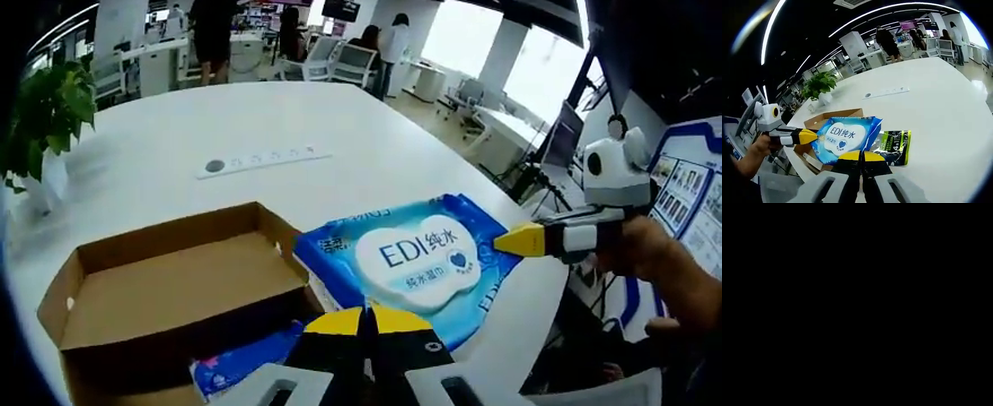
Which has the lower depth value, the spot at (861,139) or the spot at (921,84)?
the spot at (861,139)

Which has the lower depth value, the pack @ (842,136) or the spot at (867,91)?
the pack @ (842,136)

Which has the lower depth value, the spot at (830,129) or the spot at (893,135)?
the spot at (830,129)

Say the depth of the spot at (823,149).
16.1 centimetres

